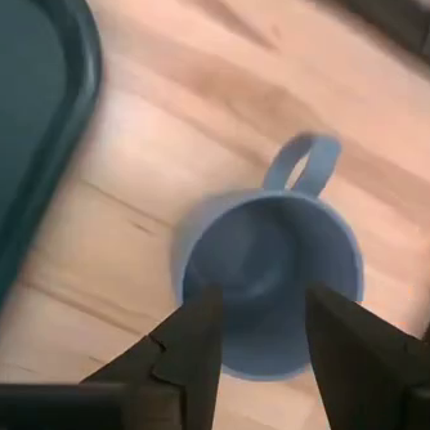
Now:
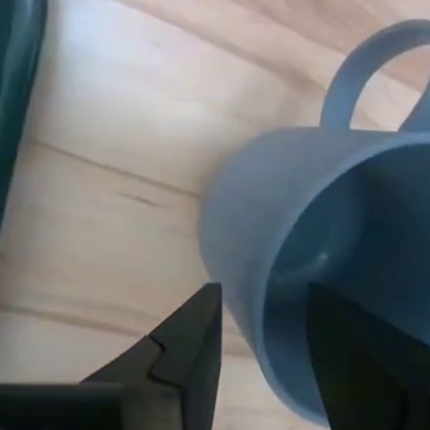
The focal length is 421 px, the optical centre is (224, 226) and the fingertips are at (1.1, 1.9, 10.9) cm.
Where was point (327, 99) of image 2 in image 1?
[268, 173]
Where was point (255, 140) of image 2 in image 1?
[219, 194]
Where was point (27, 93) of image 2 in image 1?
[77, 145]
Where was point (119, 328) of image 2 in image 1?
[102, 316]
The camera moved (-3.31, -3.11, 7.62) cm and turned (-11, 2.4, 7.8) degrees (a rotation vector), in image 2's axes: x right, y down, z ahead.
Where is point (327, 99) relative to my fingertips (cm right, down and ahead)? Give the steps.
Match in image 1: (268, 173)
Lens distortion: small
Corrected for the turn = (268, 173) rotated by (11, -2.4, -7.8) degrees = (238, 84)
Parallax in x = 238 - 327 = -89 px
Pixels from centre = 238 - 224 = 14 px
Depth = (focal length × move right - pixels from centre × move ahead) / parallax = (421 × (-3.31) - 14 × 7.62) / (-89) = (-1393.51 - 106.68) / (-89) = -1500.19 / (-89) = 16.9 cm
Right of the camera = (x - centre x) × depth / focal length = (327 - 224) × 16.9 / 421 = 4.1 cm
Down from the camera = (y - centre y) × depth / focal length = (99 - 226) × 16.9 / 421 = -5.1 cm
Offset = (right, down, depth) - fingertips = (4.1, -5.1, 16.9) - (1.1, 1.9, 10.9) = (3.0, -7.0, 6.0) cm
Is that point where the fingertips would close? no
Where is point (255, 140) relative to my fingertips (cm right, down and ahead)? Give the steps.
Match in image 1: (219, 194)
Lens distortion: small
Corrected for the turn = (219, 194) rotated by (11, -2.4, -7.8) degrees = (191, 113)
Parallax in x = 191 - 255 = -64 px
Pixels from centre = 191 - 224 = -33 px
Depth = (focal length × move right - pixels from centre × move ahead) / parallax = (421 × (-3.31) - (-33) × 7.62) / (-64) = (-1393.51 - (-251.46)) / (-64) = -1142.05 / (-64) = 17.8 cm
Right of the camera = (x - centre x) × depth / focal length = (255 - 224) × 17.8 / 421 = 1.3 cm
Down from the camera = (y - centre y) × depth / focal length = (140 - 226) × 17.8 / 421 = -3.6 cm
Offset = (right, down, depth) - fingertips = (1.3, -3.6, 17.8) - (1.1, 1.9, 10.9) = (0.2, -5.5, 6.9) cm
Is that point where the fingertips would close? no
